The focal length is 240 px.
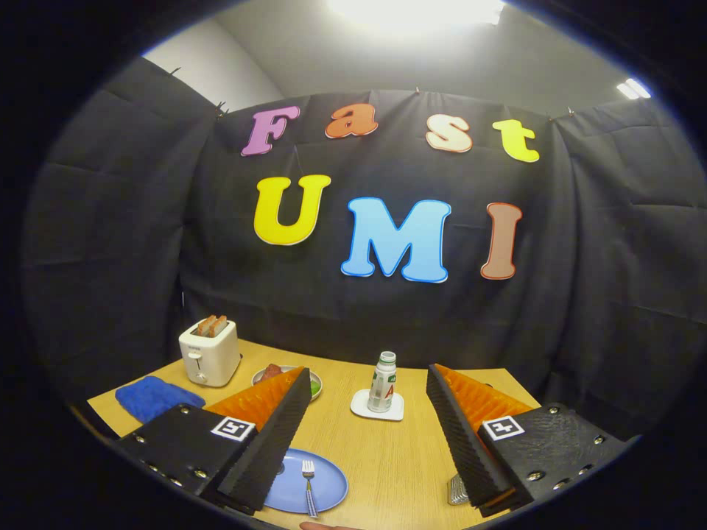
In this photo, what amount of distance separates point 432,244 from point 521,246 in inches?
12.69

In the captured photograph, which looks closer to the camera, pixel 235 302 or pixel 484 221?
pixel 484 221

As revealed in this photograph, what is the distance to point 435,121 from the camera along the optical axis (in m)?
0.742

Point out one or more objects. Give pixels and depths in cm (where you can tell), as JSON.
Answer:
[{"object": "nubby blue cloth", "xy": [155, 398]}, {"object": "light wood-grain table", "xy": [383, 456], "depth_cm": 33.1}, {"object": "white square coaster", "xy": [361, 405], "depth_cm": 52.8}, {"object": "boxy white toaster", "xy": [209, 354], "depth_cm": 49.9}]

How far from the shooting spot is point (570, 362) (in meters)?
0.517

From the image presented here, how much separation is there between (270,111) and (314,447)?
56.02 inches

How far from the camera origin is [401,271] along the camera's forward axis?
768 millimetres

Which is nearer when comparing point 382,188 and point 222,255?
point 382,188

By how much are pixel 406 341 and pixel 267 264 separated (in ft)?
1.943

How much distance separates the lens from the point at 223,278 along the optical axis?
3.002ft

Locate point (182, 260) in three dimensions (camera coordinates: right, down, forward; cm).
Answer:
(-84.6, -3.7, 97.4)

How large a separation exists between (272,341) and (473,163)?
108.0 centimetres

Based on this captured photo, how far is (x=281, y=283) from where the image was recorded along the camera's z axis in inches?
33.70

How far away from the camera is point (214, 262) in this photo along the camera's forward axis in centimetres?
92.4

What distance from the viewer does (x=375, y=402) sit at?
49.6cm

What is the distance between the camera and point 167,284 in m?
0.909

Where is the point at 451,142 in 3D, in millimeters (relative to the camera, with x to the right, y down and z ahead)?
(350, -528, 733)
